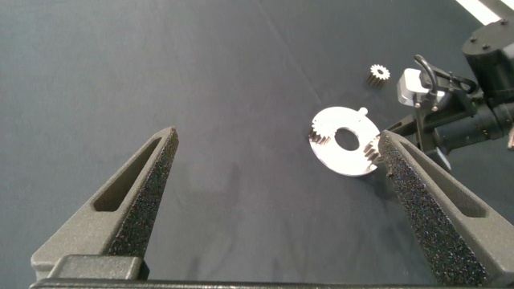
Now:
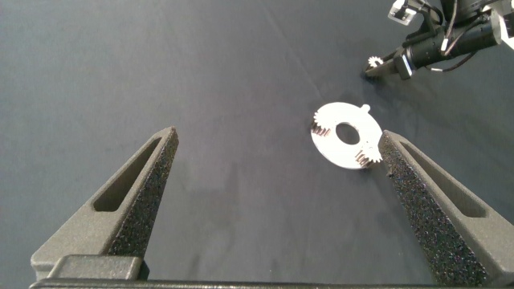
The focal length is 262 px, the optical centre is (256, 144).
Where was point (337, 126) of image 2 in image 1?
[336, 132]
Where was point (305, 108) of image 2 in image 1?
[305, 118]
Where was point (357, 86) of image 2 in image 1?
[360, 94]
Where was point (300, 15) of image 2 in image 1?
[300, 21]
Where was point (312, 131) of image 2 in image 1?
[311, 140]
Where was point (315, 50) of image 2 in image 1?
[315, 56]
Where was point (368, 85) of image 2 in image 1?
[370, 93]
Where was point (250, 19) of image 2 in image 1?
[249, 25]
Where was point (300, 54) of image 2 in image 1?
[300, 61]
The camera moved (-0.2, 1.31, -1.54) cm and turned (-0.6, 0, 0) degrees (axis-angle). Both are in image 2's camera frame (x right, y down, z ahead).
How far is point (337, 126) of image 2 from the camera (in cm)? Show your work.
In image 1: (336, 132)
Lens distortion: small
Corrected for the turn = (336, 132) rotated by (0.6, 0, 0) degrees = (336, 129)
Parallax in y = 129 - 126 = 3 px, too small to triangulate
Depth by eye ≈ 49.4 cm
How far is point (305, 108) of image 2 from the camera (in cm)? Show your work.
In image 1: (305, 118)
Lens distortion: small
Corrected for the turn = (305, 118) rotated by (0.6, 0, 0) degrees = (305, 115)
Parallax in y = 115 - 108 = 7 px, too small to triangulate
Depth by eye ≈ 50.1 cm
